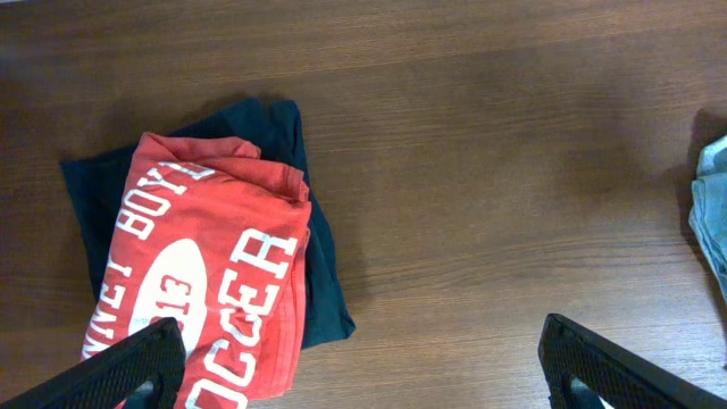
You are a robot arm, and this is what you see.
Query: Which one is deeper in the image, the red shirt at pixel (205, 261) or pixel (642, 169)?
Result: Pixel (642, 169).
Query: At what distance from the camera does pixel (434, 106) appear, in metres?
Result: About 0.443 m.
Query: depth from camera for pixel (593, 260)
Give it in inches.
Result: About 16.5 in.
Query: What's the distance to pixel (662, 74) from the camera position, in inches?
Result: About 16.9 in.
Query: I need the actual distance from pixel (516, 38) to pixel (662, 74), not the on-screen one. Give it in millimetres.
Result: About 175 mm.
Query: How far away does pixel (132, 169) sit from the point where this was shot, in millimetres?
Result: About 335 mm.
